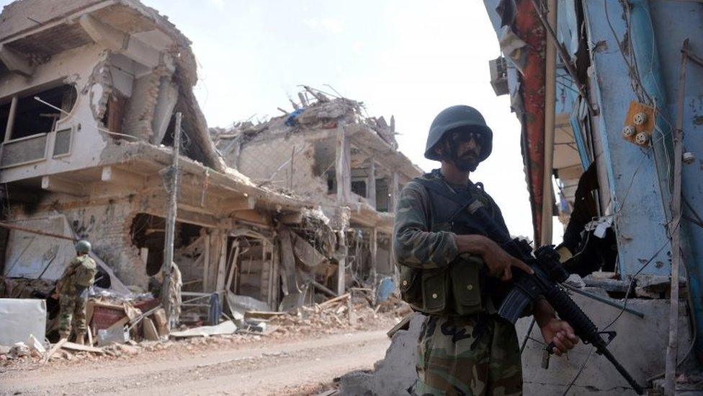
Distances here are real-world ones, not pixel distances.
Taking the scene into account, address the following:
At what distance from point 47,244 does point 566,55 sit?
465 inches

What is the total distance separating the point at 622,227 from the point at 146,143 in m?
9.23

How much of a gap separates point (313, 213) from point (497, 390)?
12143 millimetres

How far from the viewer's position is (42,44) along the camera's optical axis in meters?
11.8

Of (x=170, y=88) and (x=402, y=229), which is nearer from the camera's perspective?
(x=402, y=229)

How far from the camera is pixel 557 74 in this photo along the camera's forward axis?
6.05 m

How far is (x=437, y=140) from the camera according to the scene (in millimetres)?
2176

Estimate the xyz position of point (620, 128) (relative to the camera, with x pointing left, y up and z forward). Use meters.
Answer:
(-1.84, 0.47, 3.19)

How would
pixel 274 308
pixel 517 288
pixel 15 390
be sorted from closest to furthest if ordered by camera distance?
pixel 517 288
pixel 15 390
pixel 274 308

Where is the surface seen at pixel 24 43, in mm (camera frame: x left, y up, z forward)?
(8231, 3884, 11719)

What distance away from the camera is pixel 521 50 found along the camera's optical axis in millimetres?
4848

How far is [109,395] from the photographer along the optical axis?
4848mm

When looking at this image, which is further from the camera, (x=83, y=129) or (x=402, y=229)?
(x=83, y=129)

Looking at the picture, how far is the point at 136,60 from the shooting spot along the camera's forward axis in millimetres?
11609

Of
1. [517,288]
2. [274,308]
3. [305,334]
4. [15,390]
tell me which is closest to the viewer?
[517,288]

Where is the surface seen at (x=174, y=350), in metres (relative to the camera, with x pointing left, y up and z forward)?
(3.17, -2.73, 8.33)

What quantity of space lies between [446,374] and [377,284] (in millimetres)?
15926

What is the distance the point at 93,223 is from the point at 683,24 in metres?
11.5

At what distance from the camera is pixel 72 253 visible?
1050cm

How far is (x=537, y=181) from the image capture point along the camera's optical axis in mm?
6160

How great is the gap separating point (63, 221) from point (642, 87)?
12.1 meters

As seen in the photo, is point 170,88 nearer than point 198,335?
No

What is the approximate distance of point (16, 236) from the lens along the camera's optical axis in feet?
38.8
